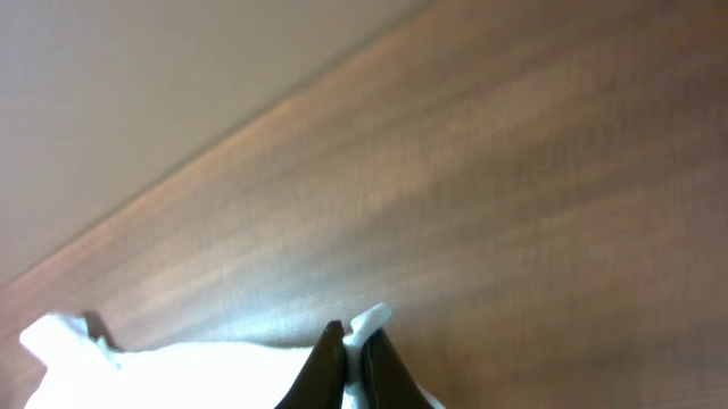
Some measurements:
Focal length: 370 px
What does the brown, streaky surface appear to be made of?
Wood or wood-look laminate

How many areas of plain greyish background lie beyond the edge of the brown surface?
There is one, in the upper left corner.

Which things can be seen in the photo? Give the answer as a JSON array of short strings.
["white cloth", "brown surface", "dark gripper tips", "plain greyish area"]

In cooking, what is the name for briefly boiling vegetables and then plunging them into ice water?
That technique is called blanching.

Tell me whether the spot at pixel (88,61) is closer to the camera than the point at pixel (171,374). Yes or no?
Yes

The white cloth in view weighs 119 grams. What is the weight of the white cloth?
The white cloth weighs 119 grams.

Say the depth of the spot at pixel (264,268). Give it in cm.
The spot at pixel (264,268) sits about 36.7 cm away.

